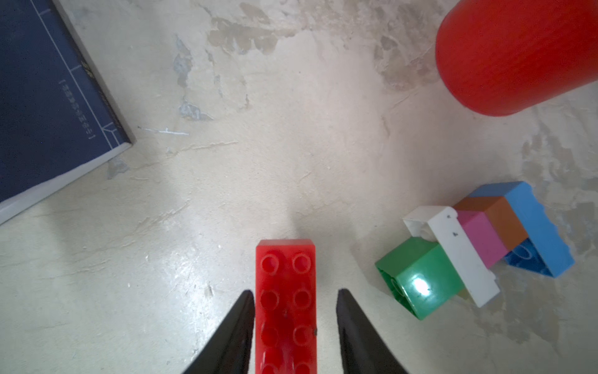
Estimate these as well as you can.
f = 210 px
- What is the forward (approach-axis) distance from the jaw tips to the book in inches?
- ~3.6 inches
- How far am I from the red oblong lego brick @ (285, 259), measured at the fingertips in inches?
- ~0.9 inches
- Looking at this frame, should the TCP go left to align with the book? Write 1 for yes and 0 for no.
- 1
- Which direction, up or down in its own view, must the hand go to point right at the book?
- up
